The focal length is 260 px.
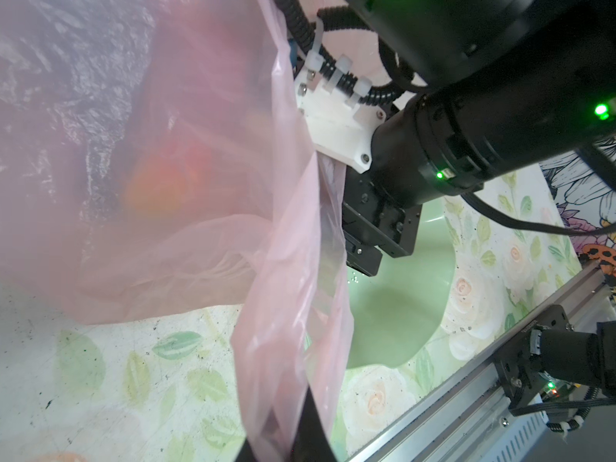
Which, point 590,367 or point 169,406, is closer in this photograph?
point 169,406

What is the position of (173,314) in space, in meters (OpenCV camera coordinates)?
(-0.115, 0.066, 0.213)

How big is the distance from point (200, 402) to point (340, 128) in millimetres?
225

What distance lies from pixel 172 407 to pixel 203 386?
0.03m

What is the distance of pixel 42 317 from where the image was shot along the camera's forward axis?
174 millimetres

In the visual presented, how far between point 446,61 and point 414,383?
32.1 centimetres

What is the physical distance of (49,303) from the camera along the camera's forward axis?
0.18m

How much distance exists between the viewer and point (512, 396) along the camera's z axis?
0.38m

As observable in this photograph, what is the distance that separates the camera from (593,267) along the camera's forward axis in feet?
1.89

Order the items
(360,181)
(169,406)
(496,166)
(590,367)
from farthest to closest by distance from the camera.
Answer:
(590,367) > (169,406) > (360,181) > (496,166)

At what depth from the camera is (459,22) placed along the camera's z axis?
0.09 m

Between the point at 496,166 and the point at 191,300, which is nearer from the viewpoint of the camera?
the point at 496,166

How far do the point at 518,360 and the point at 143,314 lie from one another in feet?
1.58

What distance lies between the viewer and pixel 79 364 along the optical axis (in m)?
0.18

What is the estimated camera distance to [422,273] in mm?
293

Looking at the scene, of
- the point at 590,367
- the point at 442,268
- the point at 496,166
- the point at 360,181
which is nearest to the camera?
the point at 496,166

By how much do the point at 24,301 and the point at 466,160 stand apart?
0.29 metres

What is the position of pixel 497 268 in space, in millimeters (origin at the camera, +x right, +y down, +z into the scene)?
(294, 54, 435)

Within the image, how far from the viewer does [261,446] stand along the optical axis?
6.3cm

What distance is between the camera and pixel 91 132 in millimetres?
182

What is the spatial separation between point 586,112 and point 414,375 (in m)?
0.29

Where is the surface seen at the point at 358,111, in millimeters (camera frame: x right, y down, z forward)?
(29, -67, 156)

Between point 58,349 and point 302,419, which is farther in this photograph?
point 58,349
